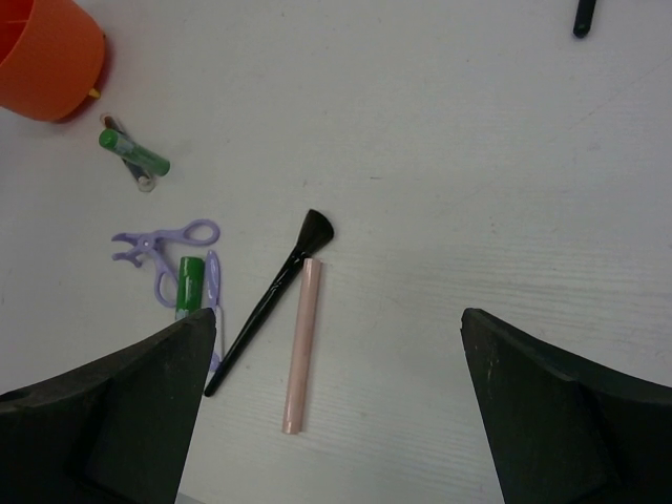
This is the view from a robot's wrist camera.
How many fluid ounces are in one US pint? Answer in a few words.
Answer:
16 US fluid ounces
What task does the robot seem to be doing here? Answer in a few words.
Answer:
Picking up or sorting small items
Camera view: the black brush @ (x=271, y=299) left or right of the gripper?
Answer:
left
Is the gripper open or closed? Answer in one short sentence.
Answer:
The gripper is open.
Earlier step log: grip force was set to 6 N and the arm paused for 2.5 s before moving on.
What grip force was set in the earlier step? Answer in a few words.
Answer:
6 N
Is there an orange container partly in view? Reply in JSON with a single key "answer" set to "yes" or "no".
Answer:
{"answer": "yes"}
